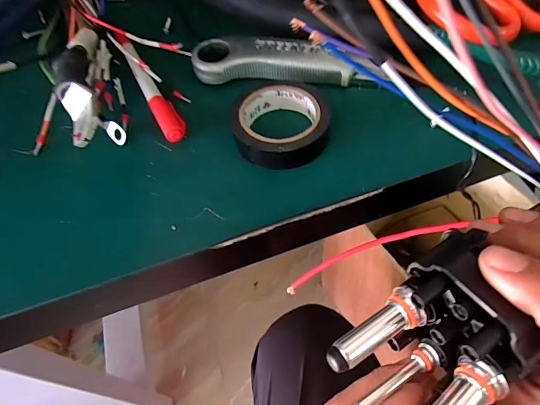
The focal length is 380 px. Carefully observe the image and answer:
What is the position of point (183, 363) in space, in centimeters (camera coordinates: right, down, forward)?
(-21.9, 41.1, 99.5)

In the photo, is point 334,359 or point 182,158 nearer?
point 334,359

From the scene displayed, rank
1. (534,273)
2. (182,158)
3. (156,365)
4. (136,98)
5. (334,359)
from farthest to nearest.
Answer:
(156,365)
(136,98)
(182,158)
(334,359)
(534,273)

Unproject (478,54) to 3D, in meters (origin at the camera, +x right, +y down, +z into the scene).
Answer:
(0.149, -0.106, 0.256)

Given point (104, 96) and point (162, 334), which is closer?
point (104, 96)

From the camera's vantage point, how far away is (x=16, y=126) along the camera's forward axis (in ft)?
0.939

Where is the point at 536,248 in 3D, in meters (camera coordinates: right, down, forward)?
(0.107, 0.019, 0.143)

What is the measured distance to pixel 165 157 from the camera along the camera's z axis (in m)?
0.257

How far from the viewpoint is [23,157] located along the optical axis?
27.0cm

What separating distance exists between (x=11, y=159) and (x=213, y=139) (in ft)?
0.439

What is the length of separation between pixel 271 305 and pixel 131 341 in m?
0.376

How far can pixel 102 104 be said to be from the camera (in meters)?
0.259

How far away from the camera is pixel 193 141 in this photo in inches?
10.33

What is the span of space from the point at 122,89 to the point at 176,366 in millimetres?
869

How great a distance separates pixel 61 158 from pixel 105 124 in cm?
3.7

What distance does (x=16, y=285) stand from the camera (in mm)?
242

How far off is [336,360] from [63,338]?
40.84 inches

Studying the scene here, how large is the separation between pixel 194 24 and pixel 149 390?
742 mm

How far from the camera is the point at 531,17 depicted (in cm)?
25.3

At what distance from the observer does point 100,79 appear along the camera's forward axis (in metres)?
0.261

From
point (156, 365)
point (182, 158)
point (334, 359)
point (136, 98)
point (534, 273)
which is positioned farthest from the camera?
point (156, 365)

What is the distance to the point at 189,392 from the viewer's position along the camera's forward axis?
951 mm

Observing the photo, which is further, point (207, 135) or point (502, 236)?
point (207, 135)
